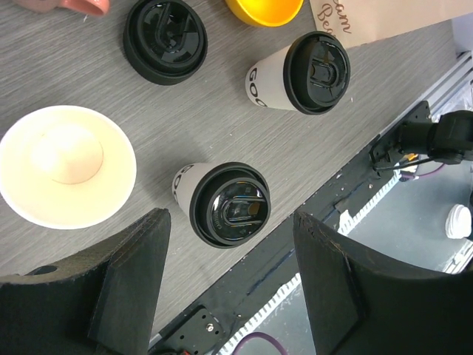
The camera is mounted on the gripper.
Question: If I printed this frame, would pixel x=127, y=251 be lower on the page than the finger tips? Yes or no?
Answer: yes

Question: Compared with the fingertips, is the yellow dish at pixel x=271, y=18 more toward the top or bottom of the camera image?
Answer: top

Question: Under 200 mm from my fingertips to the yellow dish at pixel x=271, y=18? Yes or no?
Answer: no

